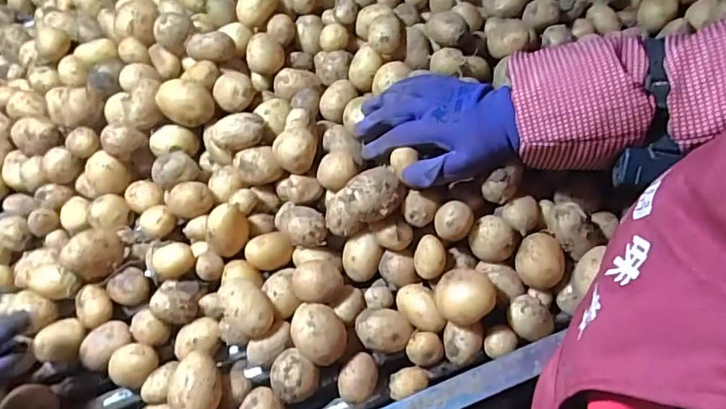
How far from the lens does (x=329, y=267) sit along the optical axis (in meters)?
0.497

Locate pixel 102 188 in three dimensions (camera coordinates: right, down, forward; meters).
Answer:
(-0.303, -0.019, 0.595)

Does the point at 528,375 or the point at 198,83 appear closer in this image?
the point at 528,375

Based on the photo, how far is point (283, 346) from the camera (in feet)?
1.590

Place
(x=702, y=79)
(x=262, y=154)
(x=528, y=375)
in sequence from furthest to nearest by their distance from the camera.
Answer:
(x=262, y=154) → (x=528, y=375) → (x=702, y=79)

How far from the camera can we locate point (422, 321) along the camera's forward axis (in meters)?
0.480

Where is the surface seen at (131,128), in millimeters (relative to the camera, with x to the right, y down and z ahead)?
(-257, -85, 567)

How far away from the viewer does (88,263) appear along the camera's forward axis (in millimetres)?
513

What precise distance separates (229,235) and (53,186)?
0.826 ft

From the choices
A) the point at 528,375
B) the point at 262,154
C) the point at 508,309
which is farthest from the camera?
the point at 262,154

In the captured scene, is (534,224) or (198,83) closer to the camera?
(534,224)

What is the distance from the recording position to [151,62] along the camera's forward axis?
633 millimetres

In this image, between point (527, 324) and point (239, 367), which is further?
point (239, 367)

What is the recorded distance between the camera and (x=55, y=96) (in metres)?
0.608

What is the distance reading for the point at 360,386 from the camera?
45.9 centimetres

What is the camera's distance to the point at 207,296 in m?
0.524

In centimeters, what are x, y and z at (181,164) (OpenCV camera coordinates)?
(-19.5, -4.3, 54.8)

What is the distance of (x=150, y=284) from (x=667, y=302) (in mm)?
494

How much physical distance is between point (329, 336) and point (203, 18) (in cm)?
42.2

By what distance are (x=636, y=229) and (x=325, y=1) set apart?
517mm

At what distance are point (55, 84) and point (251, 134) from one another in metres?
0.292

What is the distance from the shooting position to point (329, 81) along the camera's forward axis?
2.010 ft

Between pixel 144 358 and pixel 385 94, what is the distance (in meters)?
0.347
